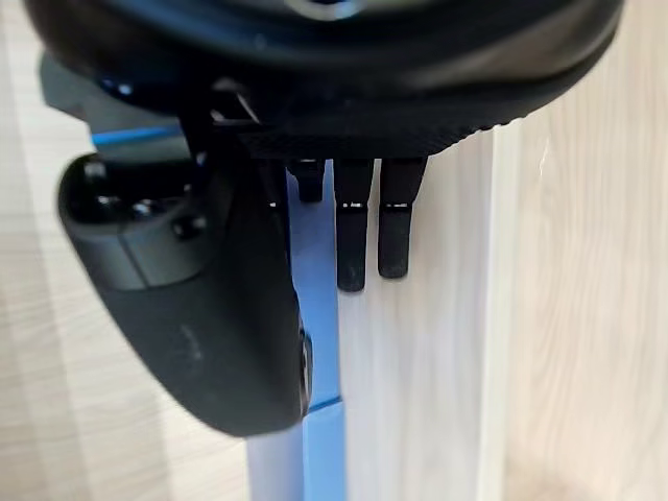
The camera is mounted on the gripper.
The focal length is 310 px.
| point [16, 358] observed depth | 0.315 m |
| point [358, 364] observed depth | 0.184 m |
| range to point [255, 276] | 0.066 m |
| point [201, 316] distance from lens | 0.061 m |
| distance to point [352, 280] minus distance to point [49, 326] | -0.173 m |
